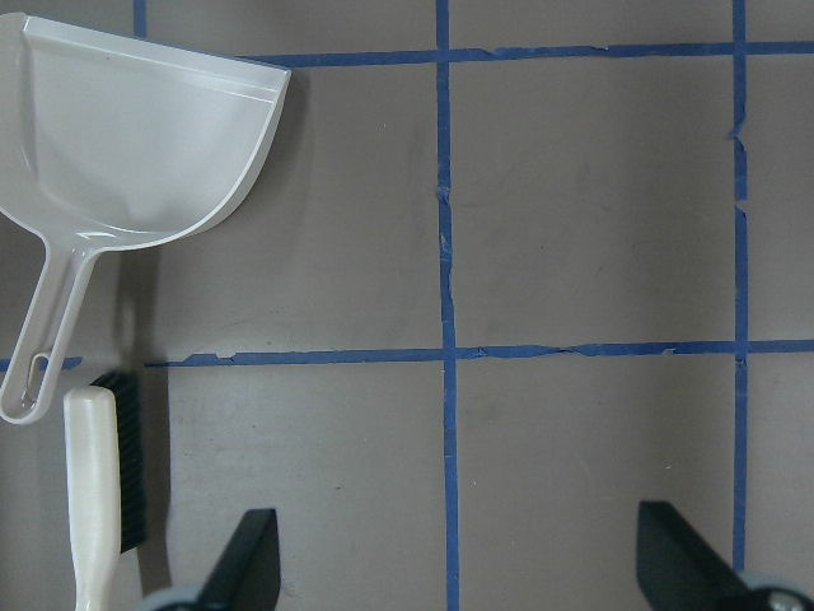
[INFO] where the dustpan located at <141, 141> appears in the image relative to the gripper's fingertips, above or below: above
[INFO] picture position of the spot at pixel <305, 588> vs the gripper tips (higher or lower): lower
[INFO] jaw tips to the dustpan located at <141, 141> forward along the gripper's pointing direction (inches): 13.0
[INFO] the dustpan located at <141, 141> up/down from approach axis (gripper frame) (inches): 6.0 up
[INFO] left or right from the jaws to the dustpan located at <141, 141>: left
